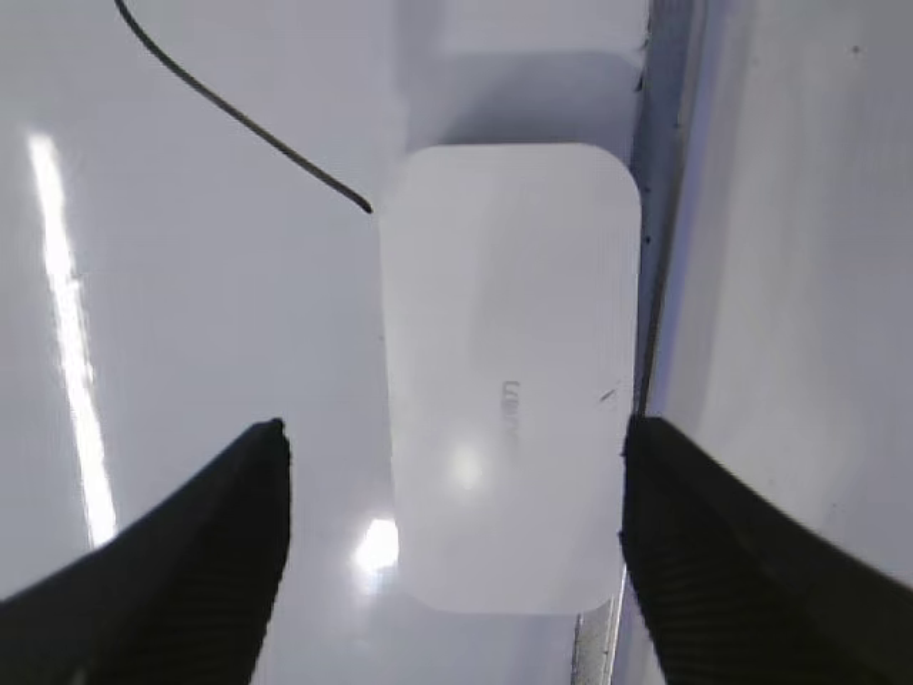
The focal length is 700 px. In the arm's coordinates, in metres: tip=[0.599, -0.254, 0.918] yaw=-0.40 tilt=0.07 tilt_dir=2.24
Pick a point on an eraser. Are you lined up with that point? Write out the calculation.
Eraser: at (507, 374)
Where the gripper would land: (463, 327)
Gap right in the picture ≈ 0.010 m
Gap up in the picture ≈ -0.012 m
Picture right, in the arm's axes = (cos(yaw), sin(yaw)) = (cos(-0.40), sin(-0.40)) = (0.921, -0.389)
Picture up, in the arm's axes = (-sin(yaw), cos(yaw)) = (0.389, 0.921)
Move = gap right × picture right + gap up × picture up = 0.010 × (0.921, -0.389) + (-0.012) × (0.389, 0.921) = (0.005, -0.015) m
New position = tip + move = (0.599, -0.254) + (0.005, -0.015) = (0.604, -0.269) m
Distance to move = √(0.005² + (-0.015)²) = 0.016 m
Lined up (within 0.02 m)? 0.016 < 0.02, so yes
